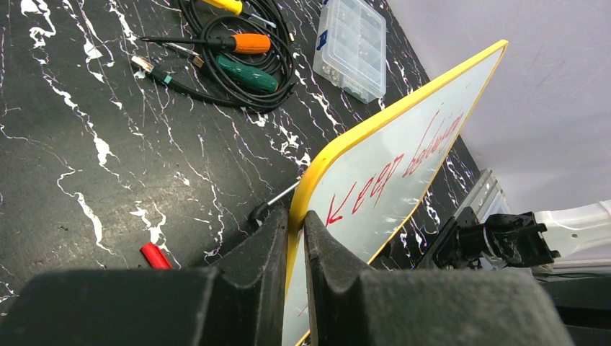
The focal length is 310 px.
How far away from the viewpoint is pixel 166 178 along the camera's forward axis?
326 mm

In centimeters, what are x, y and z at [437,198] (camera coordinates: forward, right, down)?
(62.3, 27.7, 4.5)

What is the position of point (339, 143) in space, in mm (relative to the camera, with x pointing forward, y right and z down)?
(134, 17, -14)

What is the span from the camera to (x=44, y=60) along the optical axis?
0.959 feet

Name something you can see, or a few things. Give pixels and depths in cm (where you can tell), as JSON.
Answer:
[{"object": "clear plastic box", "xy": [351, 47]}, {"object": "orange-handled screwdriver", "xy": [246, 44], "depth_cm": 41.4}, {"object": "green-handled screwdriver", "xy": [246, 73], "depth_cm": 40.6}]

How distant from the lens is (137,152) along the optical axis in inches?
12.48

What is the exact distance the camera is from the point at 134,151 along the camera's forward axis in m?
0.31

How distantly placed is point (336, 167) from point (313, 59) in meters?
0.43

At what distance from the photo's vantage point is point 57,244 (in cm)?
25.7

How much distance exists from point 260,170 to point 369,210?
18.8cm

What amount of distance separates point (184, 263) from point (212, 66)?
23.4cm

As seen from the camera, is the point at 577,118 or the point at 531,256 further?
the point at 577,118

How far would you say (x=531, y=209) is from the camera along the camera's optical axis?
762mm

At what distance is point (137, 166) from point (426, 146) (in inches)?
11.06

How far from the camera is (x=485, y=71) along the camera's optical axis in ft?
1.03

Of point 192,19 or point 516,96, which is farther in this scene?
point 516,96

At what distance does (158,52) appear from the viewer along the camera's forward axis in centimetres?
36.3

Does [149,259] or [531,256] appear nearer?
[149,259]
